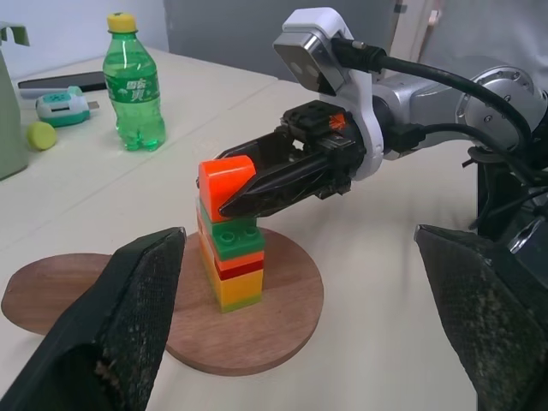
Give the range difference of pixel 326,262 relative to pixel 192,384. Report lengths in m.
=> 0.080
Checking: how far is pixel 354,296 from pixel 99,293? Report lengths in m.
=> 0.236
How much farther from the camera is pixel 412,132 than pixel 99,293? Report lengths in m.
=> 0.165
Please tell me whether pixel 354,296 or pixel 213,350 is farther from the camera.
=> pixel 354,296
What's the distance to pixel 382,251 from the camera position? Report lengths in m.
=> 0.310
Give an estimate of the distance between pixel 192,384 and pixel 213,350. Report lengths in m.
=> 0.024
Using depth, how far is pixel 412,132 from pixel 382,251? Report lengths in m.
=> 0.123
